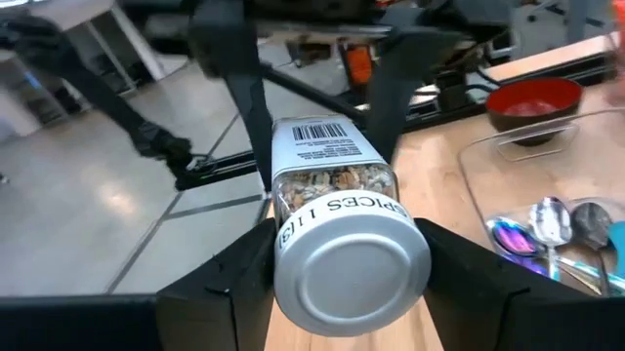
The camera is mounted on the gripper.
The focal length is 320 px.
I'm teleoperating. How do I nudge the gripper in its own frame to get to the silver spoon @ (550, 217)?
It's 9.2 in to the right, 3.9 in down and 7.7 in forward in the gripper's frame.
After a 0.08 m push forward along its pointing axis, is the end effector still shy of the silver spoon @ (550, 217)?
yes
